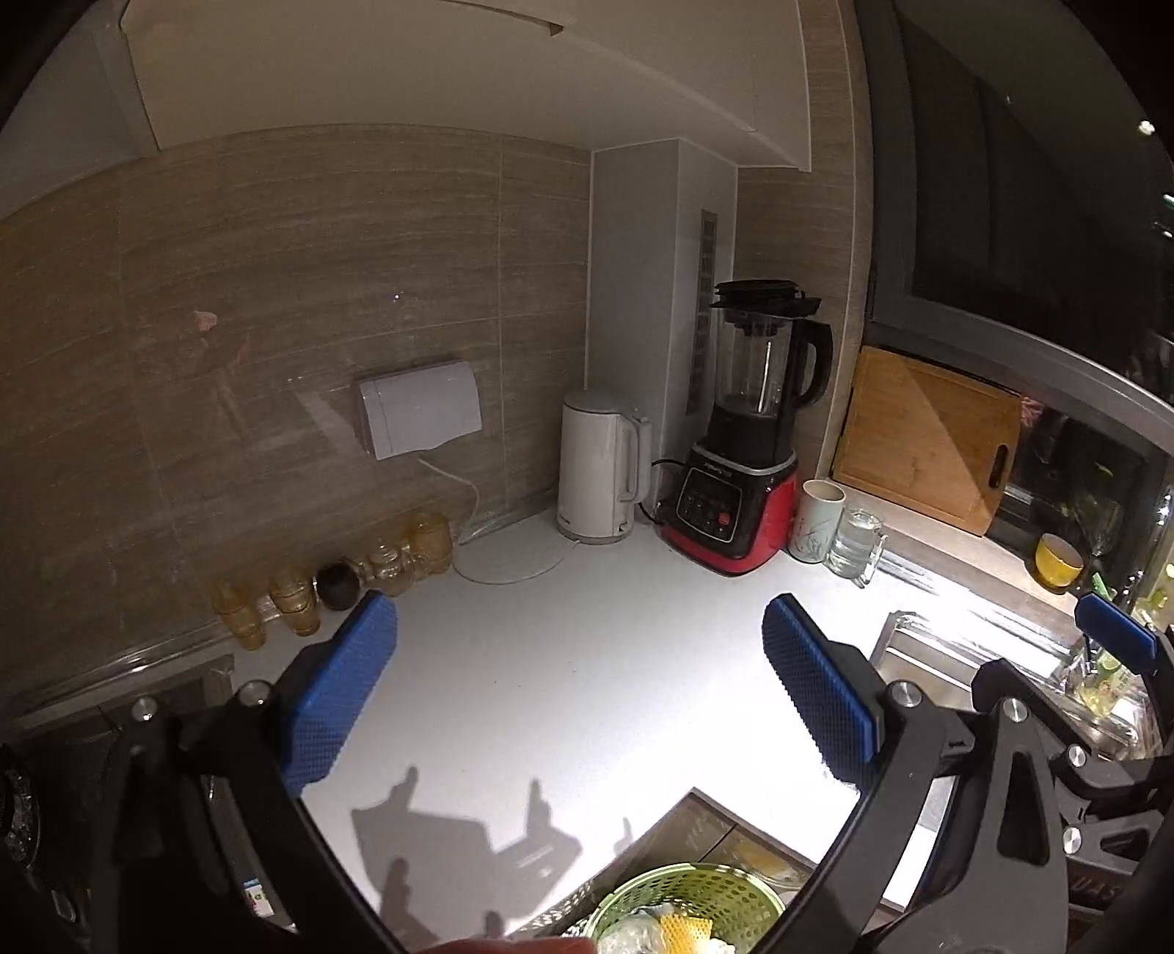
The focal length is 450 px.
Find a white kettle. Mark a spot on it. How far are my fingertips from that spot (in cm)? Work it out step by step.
Where the fingertips would meet: at (577, 596), depth ~ 13.1 cm
White kettle: at (605, 465), depth ~ 76.3 cm
Forward = object depth - fingertip depth = 76.3 - 13.1 = 63.2 cm
Right of the fingertips ~ 4.6 cm
Down from the fingertips ~ -5.6 cm
Distance = sqrt(forward**2 + right**2 + down**2) = sqrt(63.2**2 + 4.6**2 + (-5.6)**2) = 63.6 cm
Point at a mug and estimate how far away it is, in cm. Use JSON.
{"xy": [821, 501], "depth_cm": 70.4}
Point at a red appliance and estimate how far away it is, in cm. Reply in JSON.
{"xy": [731, 508], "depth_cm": 71.3}
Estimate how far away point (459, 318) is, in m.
0.68
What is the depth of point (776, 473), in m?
0.70
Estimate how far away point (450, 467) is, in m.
0.77
